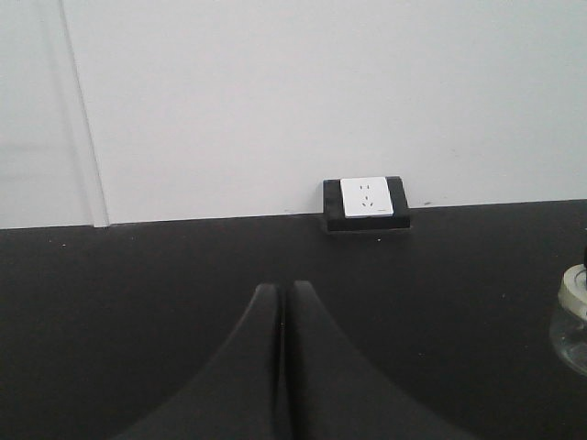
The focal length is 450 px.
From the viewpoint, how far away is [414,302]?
59.1 cm

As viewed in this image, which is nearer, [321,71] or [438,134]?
[321,71]

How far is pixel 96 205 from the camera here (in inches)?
33.58

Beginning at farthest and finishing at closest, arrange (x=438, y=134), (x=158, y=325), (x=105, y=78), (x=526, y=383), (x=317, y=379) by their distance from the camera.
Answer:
1. (x=438, y=134)
2. (x=105, y=78)
3. (x=158, y=325)
4. (x=526, y=383)
5. (x=317, y=379)

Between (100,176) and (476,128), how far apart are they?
699mm

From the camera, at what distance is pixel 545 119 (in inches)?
32.39

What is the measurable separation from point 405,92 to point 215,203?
407mm

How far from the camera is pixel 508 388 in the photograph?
1.471 feet

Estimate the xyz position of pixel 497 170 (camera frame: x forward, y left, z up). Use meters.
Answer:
(0.860, -0.400, 0.056)

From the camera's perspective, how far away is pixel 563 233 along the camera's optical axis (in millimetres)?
751

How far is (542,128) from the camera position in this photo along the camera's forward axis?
0.830m

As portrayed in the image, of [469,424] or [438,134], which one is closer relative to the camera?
[469,424]

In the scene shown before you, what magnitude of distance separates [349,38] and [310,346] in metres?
0.747

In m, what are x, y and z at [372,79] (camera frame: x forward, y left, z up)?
(0.788, -0.150, 0.210)

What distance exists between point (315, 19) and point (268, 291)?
0.708m

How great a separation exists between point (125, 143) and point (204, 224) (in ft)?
0.671

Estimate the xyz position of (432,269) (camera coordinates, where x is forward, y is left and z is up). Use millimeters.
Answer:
(663, -214, -103)

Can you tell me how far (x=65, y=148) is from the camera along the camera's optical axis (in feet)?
2.670

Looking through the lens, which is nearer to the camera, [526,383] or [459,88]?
[526,383]

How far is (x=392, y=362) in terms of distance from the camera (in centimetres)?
48.9

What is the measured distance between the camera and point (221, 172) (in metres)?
0.846

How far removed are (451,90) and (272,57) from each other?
1.051 ft

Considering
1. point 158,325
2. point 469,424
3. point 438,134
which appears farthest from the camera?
point 438,134
